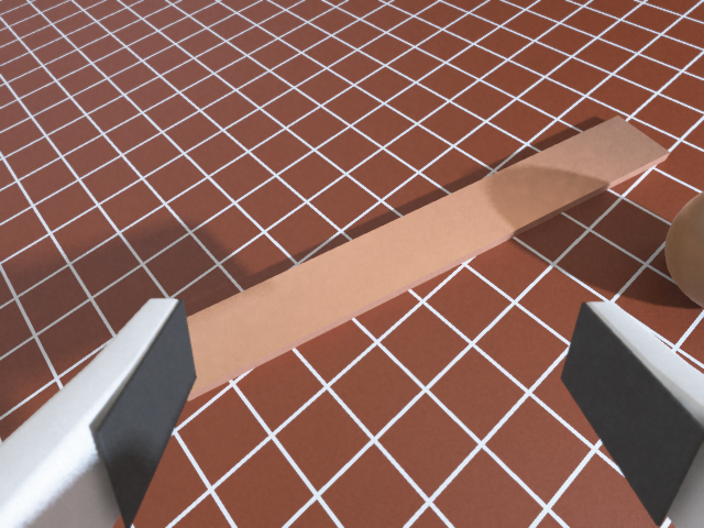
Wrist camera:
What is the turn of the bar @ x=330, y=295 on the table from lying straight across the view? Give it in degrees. 27°
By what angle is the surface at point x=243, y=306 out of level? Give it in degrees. 0°
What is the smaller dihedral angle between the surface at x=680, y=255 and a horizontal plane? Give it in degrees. 90°
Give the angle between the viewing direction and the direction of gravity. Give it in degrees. 34°
